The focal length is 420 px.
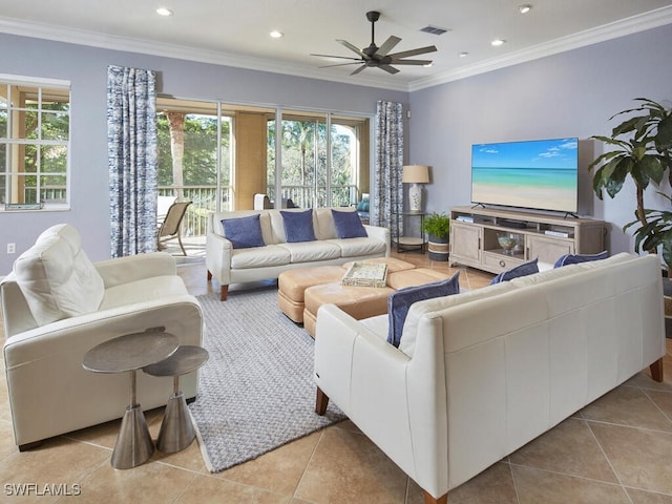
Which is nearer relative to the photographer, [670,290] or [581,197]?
[670,290]

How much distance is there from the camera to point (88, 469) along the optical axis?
1784 mm

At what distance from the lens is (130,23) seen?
14.6 ft

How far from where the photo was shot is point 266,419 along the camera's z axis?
216 centimetres

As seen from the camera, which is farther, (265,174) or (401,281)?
(265,174)

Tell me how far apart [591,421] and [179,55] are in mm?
5658

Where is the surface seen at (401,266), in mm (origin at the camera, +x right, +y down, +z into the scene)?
(619, 134, 3963)

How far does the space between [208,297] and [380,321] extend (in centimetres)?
257

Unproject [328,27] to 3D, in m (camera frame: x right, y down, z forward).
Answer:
(-0.08, -2.38, 4.47)

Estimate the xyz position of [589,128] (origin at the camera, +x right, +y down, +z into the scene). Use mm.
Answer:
(2795, -1360, 4633)

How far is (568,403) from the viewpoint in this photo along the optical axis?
1897mm

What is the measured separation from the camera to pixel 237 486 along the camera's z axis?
5.57 feet

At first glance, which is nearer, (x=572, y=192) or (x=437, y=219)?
(x=572, y=192)

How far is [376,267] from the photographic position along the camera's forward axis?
12.0 ft

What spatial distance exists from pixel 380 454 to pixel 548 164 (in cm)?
406

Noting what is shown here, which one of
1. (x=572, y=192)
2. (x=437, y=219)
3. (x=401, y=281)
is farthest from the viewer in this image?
(x=437, y=219)

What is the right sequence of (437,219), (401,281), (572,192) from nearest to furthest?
(401,281)
(572,192)
(437,219)

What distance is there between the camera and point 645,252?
4.25 m

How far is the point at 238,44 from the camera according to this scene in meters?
5.12

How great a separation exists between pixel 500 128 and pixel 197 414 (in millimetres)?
5141

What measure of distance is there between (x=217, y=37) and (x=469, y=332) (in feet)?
15.6

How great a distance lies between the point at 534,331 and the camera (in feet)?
5.51

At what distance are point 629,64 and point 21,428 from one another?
222 inches
